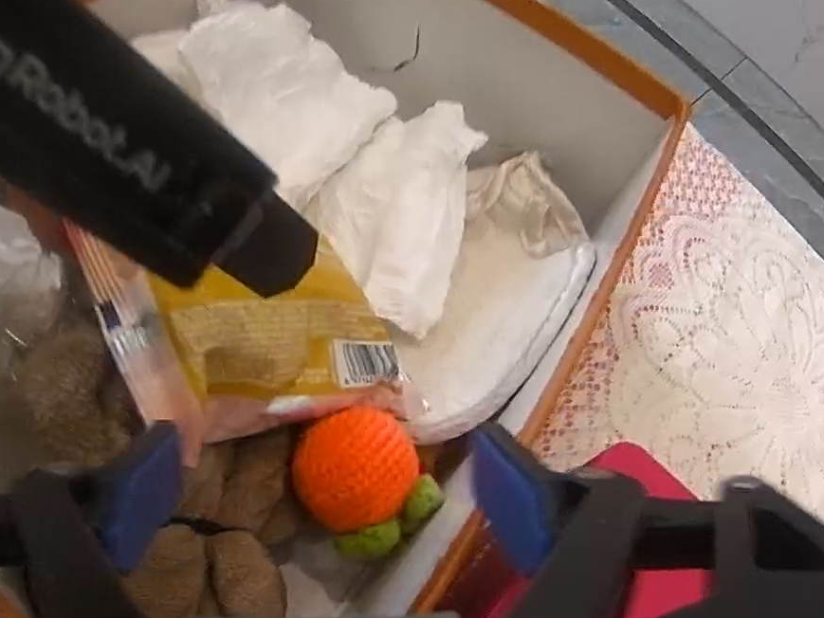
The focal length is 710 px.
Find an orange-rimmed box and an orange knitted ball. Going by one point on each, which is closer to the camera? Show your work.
Orange-rimmed box: pixel (422, 21), depth ≈ 31.4 cm
Orange knitted ball: pixel (353, 461), depth ≈ 21.4 cm
Compare the depths: 21.4 < 31.4
Closer to the camera: orange knitted ball
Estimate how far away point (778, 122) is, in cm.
122.2
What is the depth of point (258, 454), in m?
0.219
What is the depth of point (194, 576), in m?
0.181
